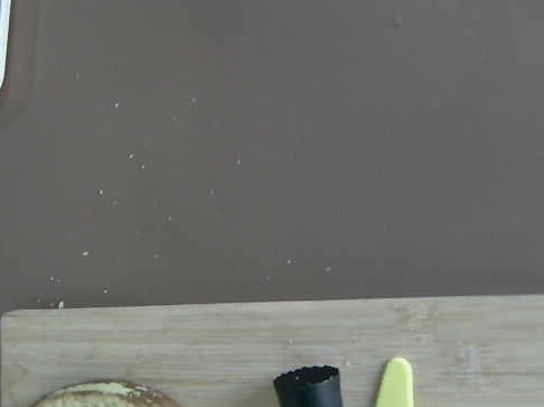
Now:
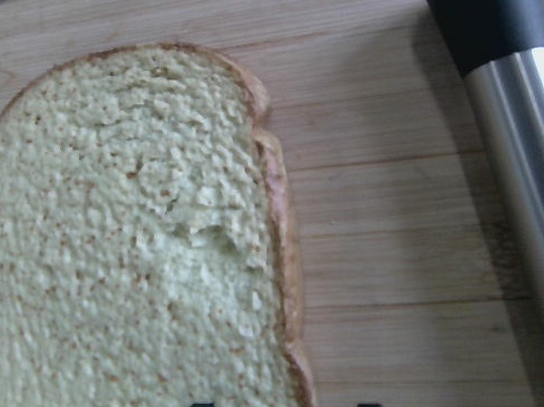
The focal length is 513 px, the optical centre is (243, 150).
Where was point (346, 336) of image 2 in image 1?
out of view
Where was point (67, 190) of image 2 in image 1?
out of view
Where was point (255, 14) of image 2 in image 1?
[182, 359]
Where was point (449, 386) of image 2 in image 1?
out of view
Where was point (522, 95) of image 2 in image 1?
out of view
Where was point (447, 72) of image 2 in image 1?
out of view
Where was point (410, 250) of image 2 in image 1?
out of view
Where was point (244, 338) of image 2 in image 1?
out of view
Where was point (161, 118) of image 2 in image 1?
out of view
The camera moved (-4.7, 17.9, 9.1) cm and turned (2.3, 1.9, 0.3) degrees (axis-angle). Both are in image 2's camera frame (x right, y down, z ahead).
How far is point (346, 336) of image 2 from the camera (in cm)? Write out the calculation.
In image 1: out of view, so can't triangulate
Estimated depth ~ 16.4 cm
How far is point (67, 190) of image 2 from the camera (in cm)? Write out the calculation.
In image 1: out of view, so can't triangulate
Estimated depth ~ 17.7 cm
